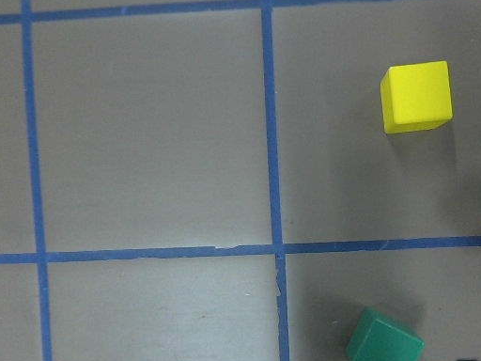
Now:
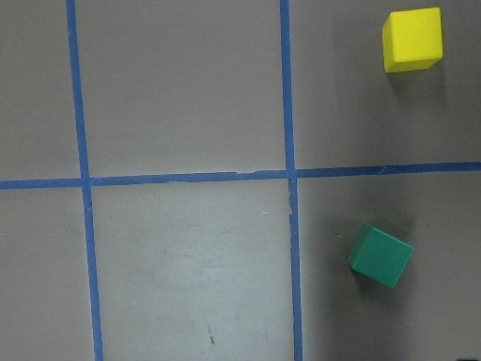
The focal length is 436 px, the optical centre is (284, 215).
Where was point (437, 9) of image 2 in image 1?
[444, 63]
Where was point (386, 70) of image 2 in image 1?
[386, 130]
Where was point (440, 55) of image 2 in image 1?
[449, 116]
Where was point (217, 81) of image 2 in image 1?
[193, 143]
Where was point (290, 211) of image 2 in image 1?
[278, 293]
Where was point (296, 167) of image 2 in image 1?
[284, 241]
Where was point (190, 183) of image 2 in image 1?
[161, 260]
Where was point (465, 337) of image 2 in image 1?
out of view
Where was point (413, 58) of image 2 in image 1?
[418, 120]
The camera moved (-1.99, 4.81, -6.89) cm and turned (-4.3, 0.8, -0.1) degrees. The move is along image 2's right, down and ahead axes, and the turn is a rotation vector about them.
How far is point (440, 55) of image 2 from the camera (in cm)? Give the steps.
Match in image 1: (449, 116)
Lens distortion: small
Corrected for the turn = (449, 116) rotated by (4.3, -0.8, 0.1) degrees = (446, 82)
Disparity in y = 82 - 55 = 27 px
Pixels from centre = 82 - 215 = -133 px
Depth = (focal length * move down - pixels from centre * move ahead) / disparity = (436 * 4.81 - (-133) * (-6.89)) / 27 = (2097.16 - 916.37) / 27 = 1180.79 / 27 = 43.7 cm
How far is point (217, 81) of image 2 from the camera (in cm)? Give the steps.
Match in image 1: (193, 143)
Lens distortion: small
Corrected for the turn = (193, 143) rotated by (4.3, -0.8, 0.1) degrees = (185, 108)
Disparity in x = 185 - 217 = -32 px
Pixels from centre = 185 - 284 = -99 px
Depth = (focal length * move right - pixels from centre * move ahead) / disparity = (436 * (-1.99) - (-99) * (-6.89)) / (-32) = (-867.64 - 682.11) / (-32) = -1549.75 / (-32) = 48.4 cm
